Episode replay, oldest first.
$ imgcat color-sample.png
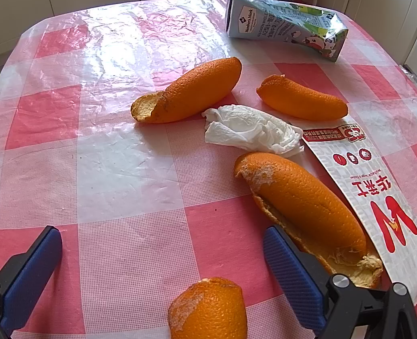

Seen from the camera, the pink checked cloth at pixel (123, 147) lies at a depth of 14 centimeters.
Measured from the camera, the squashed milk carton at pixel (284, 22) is 19 centimeters away.
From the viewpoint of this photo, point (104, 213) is 12 centimeters away.
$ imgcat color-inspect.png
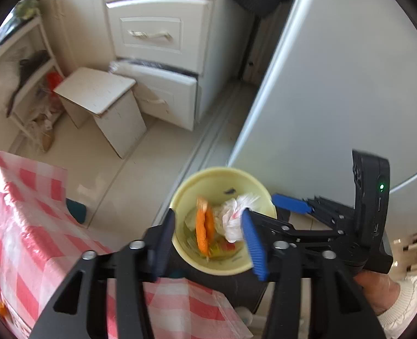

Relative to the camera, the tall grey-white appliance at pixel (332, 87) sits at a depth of 16 centimeters.
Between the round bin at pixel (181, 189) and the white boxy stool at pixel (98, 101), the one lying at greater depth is the white boxy stool.
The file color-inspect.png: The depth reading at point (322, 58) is 13 centimeters.
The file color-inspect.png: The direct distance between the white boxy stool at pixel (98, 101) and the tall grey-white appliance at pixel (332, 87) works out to 55 centimeters.
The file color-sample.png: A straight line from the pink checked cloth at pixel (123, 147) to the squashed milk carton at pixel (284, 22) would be 18 centimeters long.
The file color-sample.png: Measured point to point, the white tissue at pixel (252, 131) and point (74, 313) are 13 centimeters apart.
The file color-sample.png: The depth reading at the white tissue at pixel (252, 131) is 13 centimeters.
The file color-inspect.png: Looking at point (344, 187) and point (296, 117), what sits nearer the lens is point (296, 117).
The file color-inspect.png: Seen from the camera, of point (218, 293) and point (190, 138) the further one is point (190, 138).
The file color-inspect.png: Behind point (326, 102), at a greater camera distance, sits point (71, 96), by 21 centimeters.
